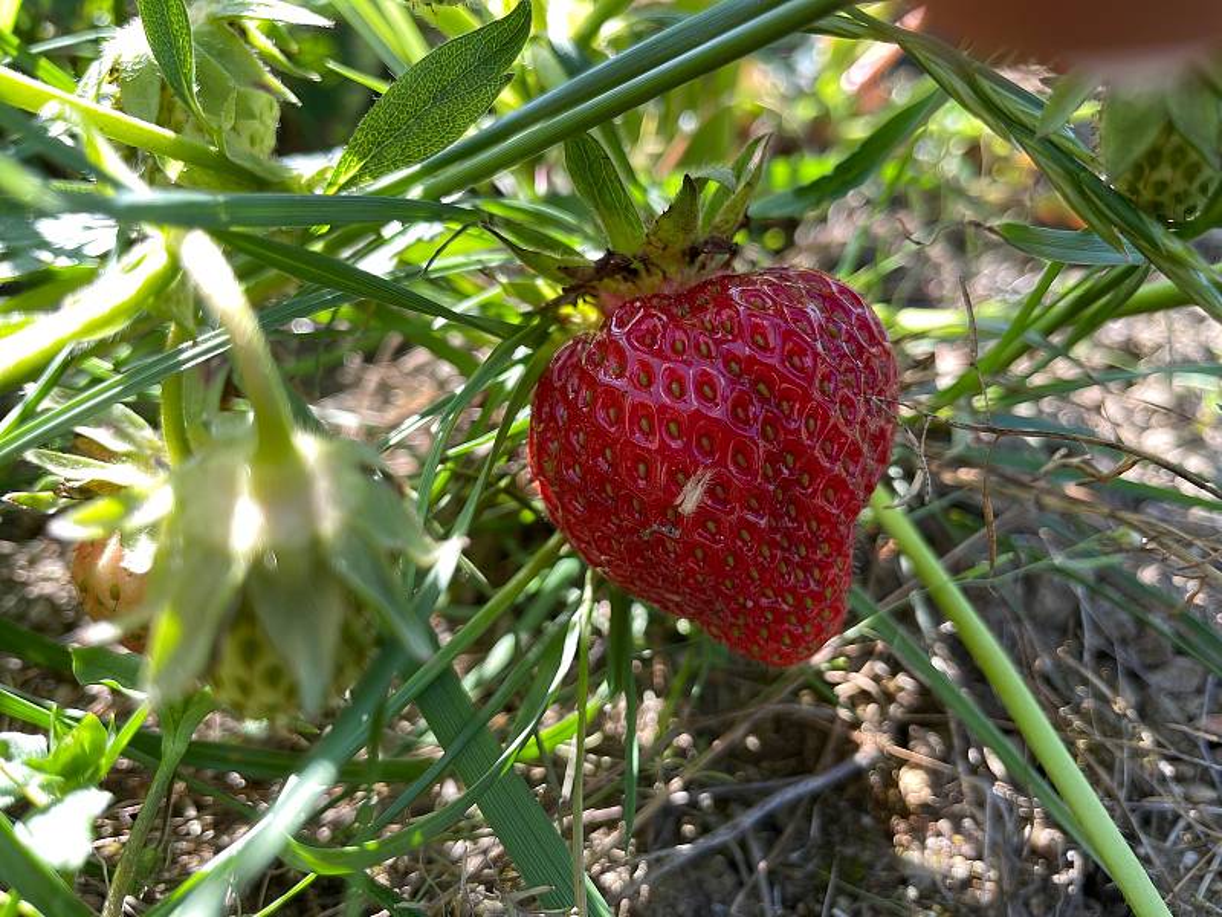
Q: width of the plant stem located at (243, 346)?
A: 0.2 centimetres
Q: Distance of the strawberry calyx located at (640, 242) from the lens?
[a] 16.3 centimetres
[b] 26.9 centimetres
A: a
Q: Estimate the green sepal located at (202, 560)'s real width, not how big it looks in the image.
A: 0.6 centimetres
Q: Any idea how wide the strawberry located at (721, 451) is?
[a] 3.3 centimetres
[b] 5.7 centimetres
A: a
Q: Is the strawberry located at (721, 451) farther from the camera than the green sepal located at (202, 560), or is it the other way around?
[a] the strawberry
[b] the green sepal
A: a
